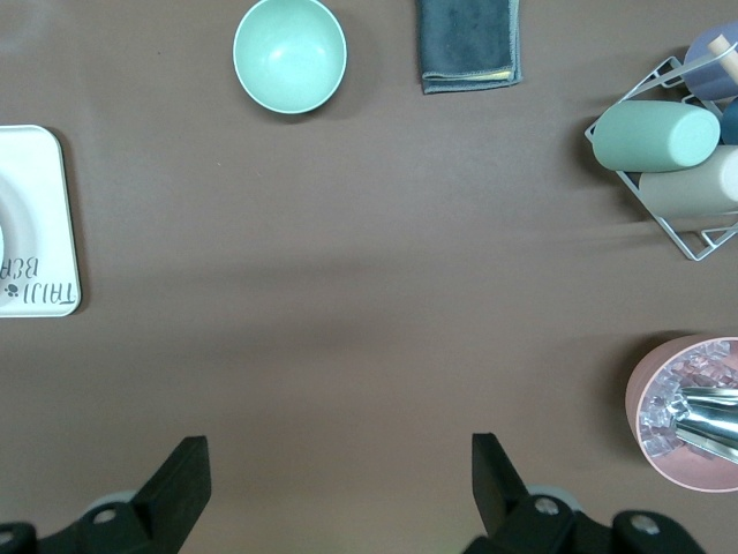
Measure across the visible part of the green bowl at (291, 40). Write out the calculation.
Physical span ≈ 13.7 cm
Opposite edges: (233, 57), (346, 57)
Span in pixels = 346 − 233 = 113 px
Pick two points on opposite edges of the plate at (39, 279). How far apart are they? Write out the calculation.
Physical span ≈ 26.7 cm
Opposite edges: (40, 127), (40, 316)
Span in pixels = 316 − 127 = 189 px
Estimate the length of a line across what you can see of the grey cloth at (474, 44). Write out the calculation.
Physical span ≈ 12.3 cm
Opposite edges: (418, 47), (517, 42)
Span in pixels = √((517 − 418)² + (47 − 42)²) = 99 px
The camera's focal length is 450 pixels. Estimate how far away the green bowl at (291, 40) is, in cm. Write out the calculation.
Distance from the camera = focal length × physical span / span in pixels = 450 × 13.7 / 113 = 54.6 cm
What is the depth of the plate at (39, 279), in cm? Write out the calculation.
Distance from the camera = focal length × physical span / span in pixels = 450 × 26.7 / 189 = 63.6 cm
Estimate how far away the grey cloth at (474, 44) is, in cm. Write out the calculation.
Distance from the camera = focal length × physical span / span in pixels = 450 × 12.3 / 99 = 55.9 cm
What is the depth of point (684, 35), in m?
0.55
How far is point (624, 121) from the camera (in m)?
0.47
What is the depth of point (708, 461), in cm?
57.2
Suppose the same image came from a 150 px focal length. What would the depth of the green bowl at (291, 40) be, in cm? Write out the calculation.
Distance from the camera = focal length × physical span / span in pixels = 150 × 13.7 / 113 = 18.2 cm
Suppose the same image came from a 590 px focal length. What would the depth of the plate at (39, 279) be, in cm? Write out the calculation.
Distance from the camera = focal length × physical span / span in pixels = 590 × 26.7 / 189 = 83.3 cm
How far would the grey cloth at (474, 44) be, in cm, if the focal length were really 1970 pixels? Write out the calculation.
Distance from the camera = focal length × physical span / span in pixels = 1970 × 12.3 / 99 = 244.8 cm
